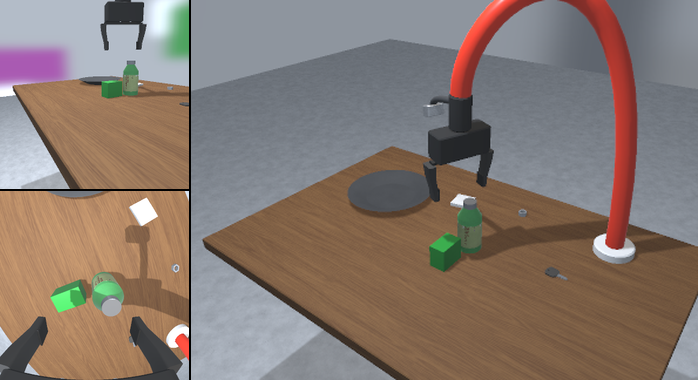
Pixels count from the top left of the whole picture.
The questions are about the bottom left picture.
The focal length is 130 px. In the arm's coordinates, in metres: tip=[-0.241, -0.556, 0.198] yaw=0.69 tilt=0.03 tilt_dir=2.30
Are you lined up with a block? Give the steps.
Block: pixel (69, 296)
Spot straight below the gripper: (89, 285)
Gap right in the image ≈ -0.040 m
Gap up in the image ≈ -0.005 m
Image right, in the arm's axes = (cos(yaw), sin(yaw)) = (cos(0.69), sin(0.69)) = (0.771, 0.637)
Image up, in the arm's axes = (-sin(yaw), cos(yaw)) = (-0.637, 0.771)
Move = gap right × image right + gap up × image up = -0.040 × (0.771, 0.637) + (-0.005) × (-0.637, 0.771) = (-0.028, -0.029) m
New position = tip + move = (-0.241, -0.556) + (-0.028, -0.029) = (-0.269, -0.585) m
Distance to move = √((-0.028)² + (-0.029)²) = 0.040 m
Lined up (within 0.02 m)? 0.040 ≥ 0.02, so no
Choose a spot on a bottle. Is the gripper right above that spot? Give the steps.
Bottle: pixel (107, 293)
Spot straight below the gripper: (89, 285)
Gap right in the image ≈ 0.028 m
Gap up in the image ≈ 0.021 m (measured parallel to the ground, though from here the point appears below the landing spot)
Image right, in the arm's axes = (cos(yaw), sin(yaw)) = (cos(0.69), sin(0.69)) = (0.771, 0.637)
Image up, in the arm's axes = (-sin(yaw), cos(yaw)) = (-0.637, 0.771)
Move = gap right × image right + gap up × image up = 0.028 × (0.771, 0.637) + 0.021 × (-0.637, 0.771) = (0.008, 0.034) m
New position = tip + move = (-0.241, -0.556) + (0.008, 0.034) = (-0.233, -0.522) m
Distance to move = √(0.008² + 0.034²) = 0.035 m
Lined up (within 0.02 m)? 0.035 ≥ 0.02, so no
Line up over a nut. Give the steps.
Nut: pixel (173, 267)
Spot straight below the gripper: (89, 285)
Gap right in the image ≈ 0.214 m
Gap up in the image ≈ 0.047 m
Image right, in the arm's axes = (cos(yaw), sin(yaw)) = (cos(0.69), sin(0.69)) = (0.771, 0.637)
Image up, in the arm's axes = (-sin(yaw), cos(yaw)) = (-0.637, 0.771)
Move = gap right × image right + gap up × image up = 0.214 × (0.771, 0.637) + 0.047 × (-0.637, 0.771) = (0.135, 0.173) m
New position = tip + move = (-0.241, -0.556) + (0.135, 0.173) = (-0.106, -0.383) m
Distance to move = √(0.135² + 0.173²) = 0.219 m
Lined up before moving (within 0.02 m)? 0.219 ≥ 0.02, so no
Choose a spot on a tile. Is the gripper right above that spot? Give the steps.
Tile: pixel (143, 211)
Spot straight below the gripper: (89, 285)
Gap right in the image ≈ 0.123 m
Gap up in the image ≈ 0.176 m
Image right, in the arm's axes = (cos(yaw), sin(yaw)) = (cos(0.69), sin(0.69)) = (0.771, 0.637)
Image up, in the arm's axes = (-sin(yaw), cos(yaw)) = (-0.637, 0.771)
Move = gap right × image right + gap up × image up = 0.123 × (0.771, 0.637) + 0.176 × (-0.637, 0.771) = (-0.017, 0.214) m
New position = tip + move = (-0.241, -0.556) + (-0.017, 0.214) = (-0.258, -0.342) m
Distance to move = √((-0.017)² + 0.214²) = 0.215 m
Lined up (within 0.02 m)? 0.215 ≥ 0.02, so no
